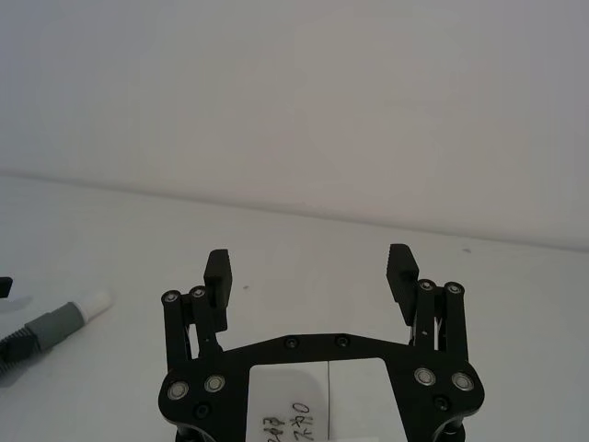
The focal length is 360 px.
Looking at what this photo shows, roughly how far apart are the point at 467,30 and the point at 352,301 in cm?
30.0

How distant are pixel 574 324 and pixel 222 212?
41.0cm

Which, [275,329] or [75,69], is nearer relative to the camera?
[275,329]

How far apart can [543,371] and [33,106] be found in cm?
66.3

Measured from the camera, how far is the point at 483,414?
10.56 inches

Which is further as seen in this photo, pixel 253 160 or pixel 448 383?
pixel 253 160

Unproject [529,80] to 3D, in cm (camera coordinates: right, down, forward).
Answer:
(24.9, -15.0, 38.2)

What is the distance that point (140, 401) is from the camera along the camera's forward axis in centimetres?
26.4

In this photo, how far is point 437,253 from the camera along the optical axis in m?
0.433

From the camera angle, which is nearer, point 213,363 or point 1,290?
point 213,363

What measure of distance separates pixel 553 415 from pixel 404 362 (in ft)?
0.803

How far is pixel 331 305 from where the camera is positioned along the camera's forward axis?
1.159 feet

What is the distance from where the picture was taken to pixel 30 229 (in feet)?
1.410

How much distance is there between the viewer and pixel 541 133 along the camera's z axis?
408 mm

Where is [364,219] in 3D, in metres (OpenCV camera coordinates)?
(0.094, -0.002, 0.500)

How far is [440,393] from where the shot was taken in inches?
4.16

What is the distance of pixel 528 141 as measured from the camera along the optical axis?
0.414 metres

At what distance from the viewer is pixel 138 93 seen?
45.8cm

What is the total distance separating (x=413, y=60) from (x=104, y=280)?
0.398 m

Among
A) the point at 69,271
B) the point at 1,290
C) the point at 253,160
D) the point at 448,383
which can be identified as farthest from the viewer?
the point at 253,160

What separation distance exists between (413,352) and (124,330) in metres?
0.278

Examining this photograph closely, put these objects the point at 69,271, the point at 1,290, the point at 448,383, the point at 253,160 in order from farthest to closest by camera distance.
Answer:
1. the point at 253,160
2. the point at 69,271
3. the point at 1,290
4. the point at 448,383

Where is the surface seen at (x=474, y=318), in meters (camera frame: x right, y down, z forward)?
(0.173, 0.094, 0.348)
